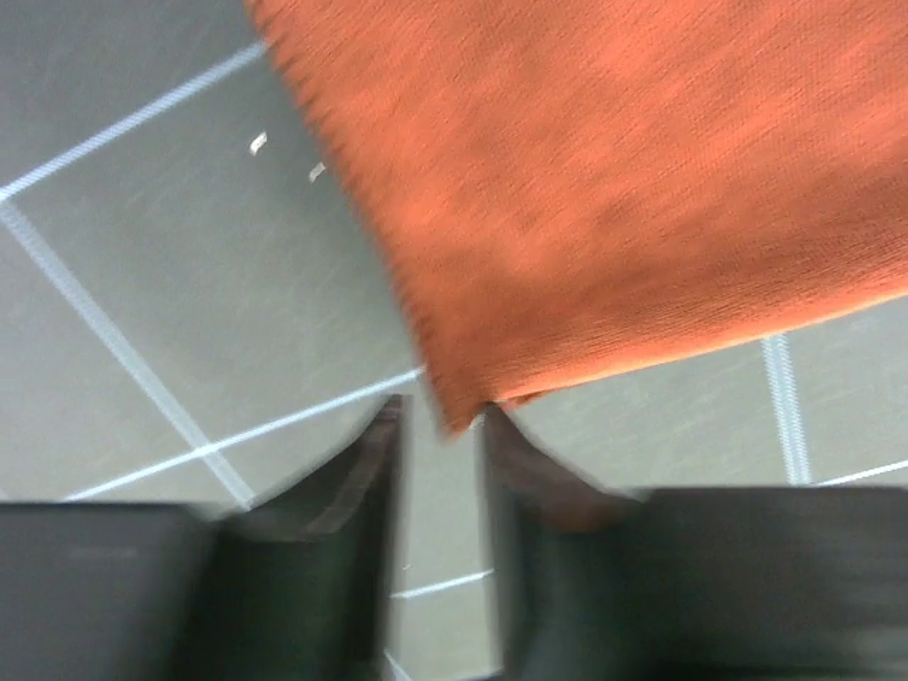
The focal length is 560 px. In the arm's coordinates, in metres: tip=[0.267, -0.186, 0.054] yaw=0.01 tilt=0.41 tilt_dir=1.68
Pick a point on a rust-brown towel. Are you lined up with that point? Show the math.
Rust-brown towel: pixel (600, 187)
Going straight down, the gripper lands at: (444, 392)
Gap right in the picture: about 0.041 m
Gap up in the picture: about 0.055 m
Picture right, in the arm's axes = (cos(yaw), sin(yaw)) = (cos(0.01), sin(0.01)) = (1.000, 0.010)
Picture up, in the arm's axes = (-sin(yaw), cos(yaw)) = (-0.010, 1.000)
Move = gap right * picture right + gap up * picture up = 0.041 * (1.000, 0.010) + 0.055 * (-0.010, 1.000) = (0.040, 0.055) m
Target = tip + move = (0.267, -0.186) + (0.040, 0.055) = (0.307, -0.131) m
Distance to move = sqrt(0.040^2 + 0.055^2) = 0.068 m
Lined up (within 0.02 m)? 0.068 >= 0.02, so no
